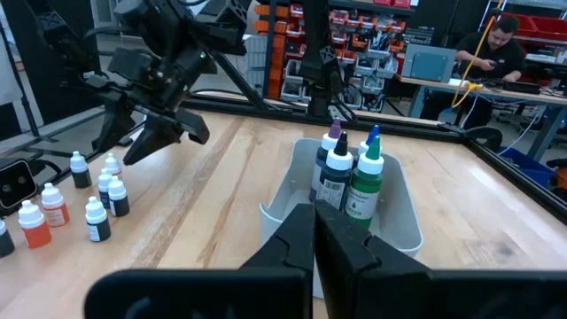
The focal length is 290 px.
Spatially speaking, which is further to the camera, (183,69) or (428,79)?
(428,79)

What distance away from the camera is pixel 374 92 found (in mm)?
2203

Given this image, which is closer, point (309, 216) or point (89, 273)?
point (309, 216)

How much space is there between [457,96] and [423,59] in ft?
1.339

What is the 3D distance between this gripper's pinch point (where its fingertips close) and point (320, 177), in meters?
0.229

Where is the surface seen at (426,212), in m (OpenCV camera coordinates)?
(0.206, 0.074, 0.415)

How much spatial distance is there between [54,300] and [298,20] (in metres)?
2.306

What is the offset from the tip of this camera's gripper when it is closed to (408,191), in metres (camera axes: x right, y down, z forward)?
(0.124, 0.015, 0.201)

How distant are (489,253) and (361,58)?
205.3cm

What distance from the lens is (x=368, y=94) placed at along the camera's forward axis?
2.228 metres

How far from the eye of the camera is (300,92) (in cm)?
229.5

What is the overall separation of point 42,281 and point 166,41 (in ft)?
0.994

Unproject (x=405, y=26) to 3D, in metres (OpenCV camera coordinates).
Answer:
(0.876, -0.978, 2.074)

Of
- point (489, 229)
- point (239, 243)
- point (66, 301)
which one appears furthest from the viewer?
point (489, 229)

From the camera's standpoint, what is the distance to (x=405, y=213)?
303 millimetres

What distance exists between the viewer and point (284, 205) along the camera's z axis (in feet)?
1.208

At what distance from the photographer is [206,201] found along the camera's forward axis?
1.246ft

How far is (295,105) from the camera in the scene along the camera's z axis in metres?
0.776

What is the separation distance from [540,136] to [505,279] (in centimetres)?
331.8

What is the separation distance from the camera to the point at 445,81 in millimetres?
2088

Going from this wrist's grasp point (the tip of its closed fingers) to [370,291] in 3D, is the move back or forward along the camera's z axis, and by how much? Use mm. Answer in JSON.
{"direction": "back", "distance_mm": 56}

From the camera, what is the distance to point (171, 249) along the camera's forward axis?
0.299 meters

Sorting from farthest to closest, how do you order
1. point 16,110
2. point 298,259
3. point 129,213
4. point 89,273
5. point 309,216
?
point 16,110, point 129,213, point 89,273, point 309,216, point 298,259

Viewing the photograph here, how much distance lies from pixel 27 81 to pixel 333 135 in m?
2.640

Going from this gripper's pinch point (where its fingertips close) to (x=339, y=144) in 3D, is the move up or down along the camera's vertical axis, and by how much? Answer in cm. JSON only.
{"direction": "up", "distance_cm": 3.6}

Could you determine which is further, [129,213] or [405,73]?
[405,73]

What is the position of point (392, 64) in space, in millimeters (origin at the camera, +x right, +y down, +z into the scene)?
(801, -721, 2139)
